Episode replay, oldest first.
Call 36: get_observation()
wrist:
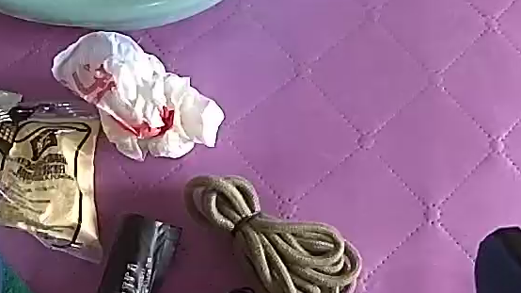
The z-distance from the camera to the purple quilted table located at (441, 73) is 351 millimetres.
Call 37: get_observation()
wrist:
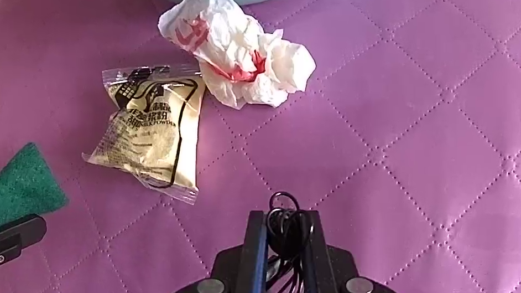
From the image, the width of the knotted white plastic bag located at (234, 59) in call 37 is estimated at 49 millimetres.
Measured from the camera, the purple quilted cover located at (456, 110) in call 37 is 190 millimetres away.
